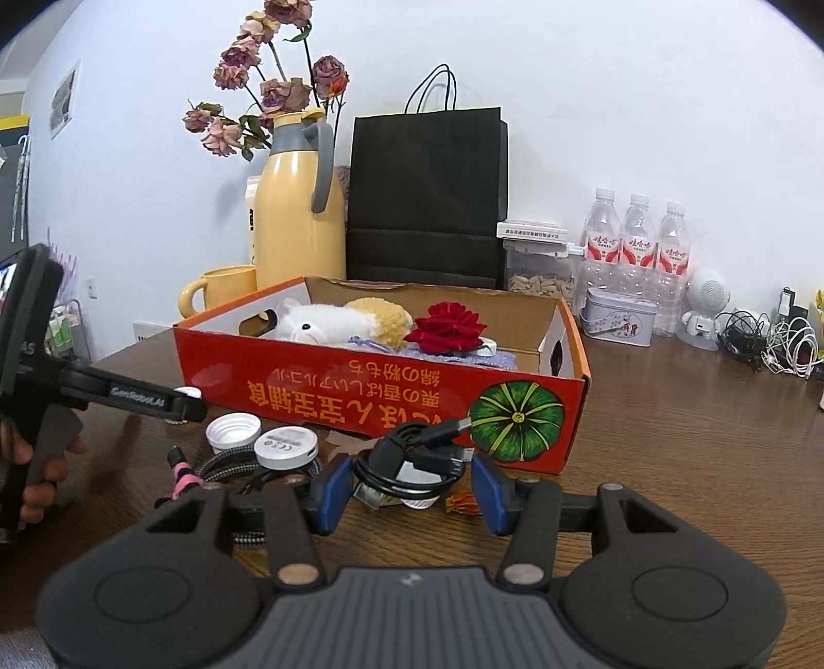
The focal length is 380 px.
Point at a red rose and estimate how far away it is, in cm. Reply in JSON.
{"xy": [450, 328], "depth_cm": 28.8}
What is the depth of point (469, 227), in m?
0.537
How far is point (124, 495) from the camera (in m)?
0.192
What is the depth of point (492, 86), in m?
0.529
